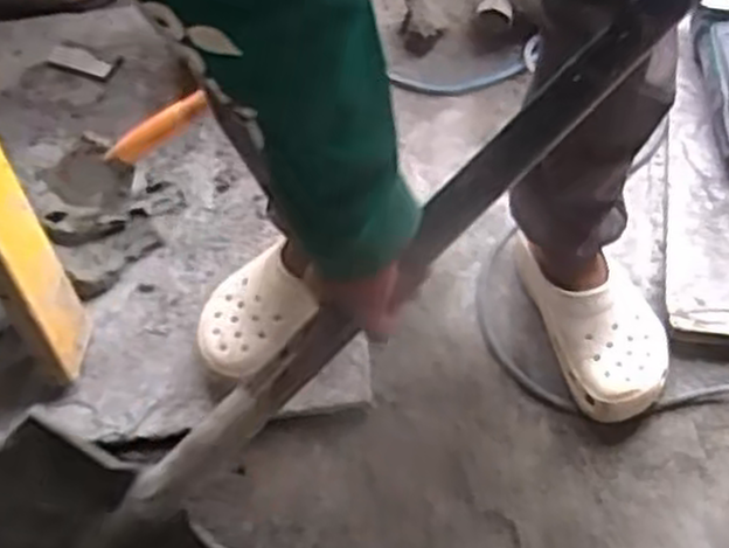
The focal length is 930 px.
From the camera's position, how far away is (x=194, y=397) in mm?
1031

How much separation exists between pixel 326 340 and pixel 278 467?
1.133 feet

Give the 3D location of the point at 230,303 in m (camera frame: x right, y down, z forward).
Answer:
(-0.136, 0.028, 1.010)

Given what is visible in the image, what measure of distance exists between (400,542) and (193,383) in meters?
0.283

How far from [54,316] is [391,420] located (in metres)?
0.365

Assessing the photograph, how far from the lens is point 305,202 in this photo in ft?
1.820

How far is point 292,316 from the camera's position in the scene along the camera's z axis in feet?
3.205

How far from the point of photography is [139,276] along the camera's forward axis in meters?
1.114

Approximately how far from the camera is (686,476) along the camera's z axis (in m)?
0.903

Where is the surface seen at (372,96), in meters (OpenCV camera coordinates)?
(0.006, -0.107, 0.553)

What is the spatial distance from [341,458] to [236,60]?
57.0 centimetres

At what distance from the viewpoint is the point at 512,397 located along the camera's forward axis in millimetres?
991

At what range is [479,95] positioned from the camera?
1180 millimetres

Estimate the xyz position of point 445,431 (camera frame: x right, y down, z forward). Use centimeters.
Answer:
(8.8, 16.2, 98.6)

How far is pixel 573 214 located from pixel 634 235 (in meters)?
0.186

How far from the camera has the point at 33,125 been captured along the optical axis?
121.6cm

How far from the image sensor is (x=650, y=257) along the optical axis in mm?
1033
